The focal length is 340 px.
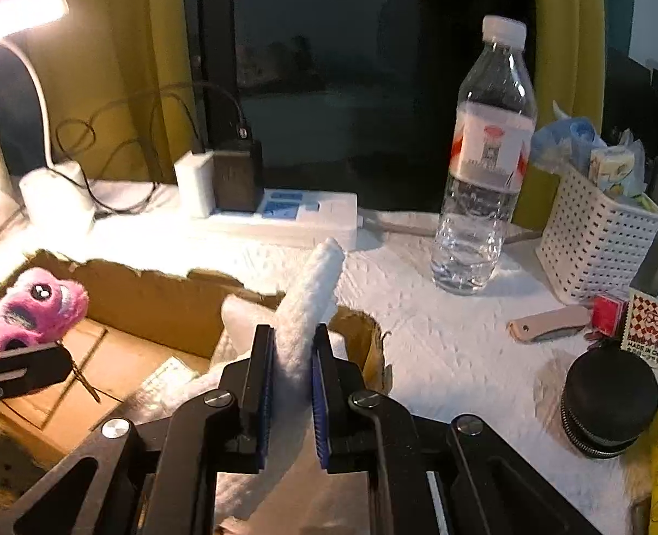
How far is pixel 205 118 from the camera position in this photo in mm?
538

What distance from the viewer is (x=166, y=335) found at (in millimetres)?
212

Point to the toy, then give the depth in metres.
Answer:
[31, 312], 0.109 metres

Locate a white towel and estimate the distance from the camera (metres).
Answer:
[311, 303], 0.114 metres

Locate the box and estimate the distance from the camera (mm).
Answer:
(163, 303), 193 mm

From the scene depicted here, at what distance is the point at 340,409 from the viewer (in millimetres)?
80

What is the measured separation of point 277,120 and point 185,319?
619mm

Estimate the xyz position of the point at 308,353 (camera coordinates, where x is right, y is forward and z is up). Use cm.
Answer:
(-0.6, 10.8, -2.8)

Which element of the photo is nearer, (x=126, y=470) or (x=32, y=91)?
(x=126, y=470)

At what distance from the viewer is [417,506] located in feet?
0.158

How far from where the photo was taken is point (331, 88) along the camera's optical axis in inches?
26.16

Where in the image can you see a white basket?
(595, 237)

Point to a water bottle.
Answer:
[486, 162]

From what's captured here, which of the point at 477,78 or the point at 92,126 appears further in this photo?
the point at 92,126

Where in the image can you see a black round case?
(611, 408)

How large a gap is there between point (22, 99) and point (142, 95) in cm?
24.8

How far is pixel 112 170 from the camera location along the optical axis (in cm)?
45.8

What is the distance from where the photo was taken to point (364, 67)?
64.0cm

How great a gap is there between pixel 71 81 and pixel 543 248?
2.221 ft

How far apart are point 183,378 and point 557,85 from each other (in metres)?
0.880

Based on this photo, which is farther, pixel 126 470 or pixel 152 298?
pixel 152 298

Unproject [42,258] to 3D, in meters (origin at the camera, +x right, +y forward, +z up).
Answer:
(-0.222, 0.192, 0.003)

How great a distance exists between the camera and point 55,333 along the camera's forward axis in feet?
0.386
